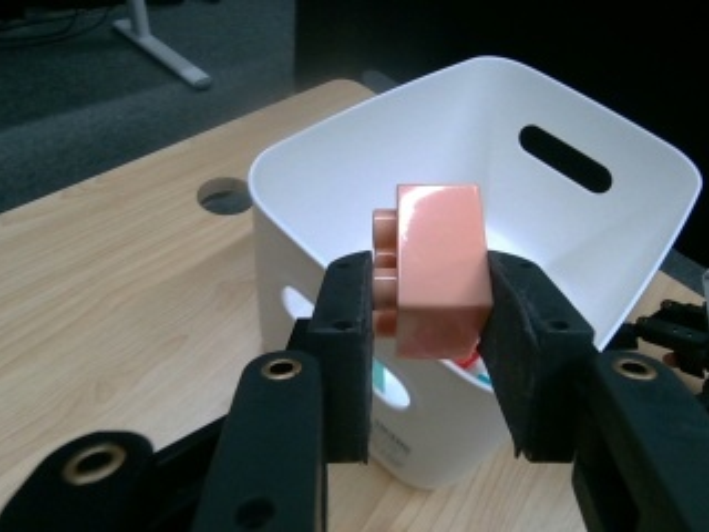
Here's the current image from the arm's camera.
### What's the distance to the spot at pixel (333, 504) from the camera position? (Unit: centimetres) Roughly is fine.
28 centimetres

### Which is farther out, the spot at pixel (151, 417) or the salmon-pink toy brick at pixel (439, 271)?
the spot at pixel (151, 417)

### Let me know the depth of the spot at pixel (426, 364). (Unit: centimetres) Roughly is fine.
19 centimetres

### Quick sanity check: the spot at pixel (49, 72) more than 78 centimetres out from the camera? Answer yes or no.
yes

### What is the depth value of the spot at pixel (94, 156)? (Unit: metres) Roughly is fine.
1.36 metres

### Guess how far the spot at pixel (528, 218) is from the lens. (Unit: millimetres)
410 millimetres

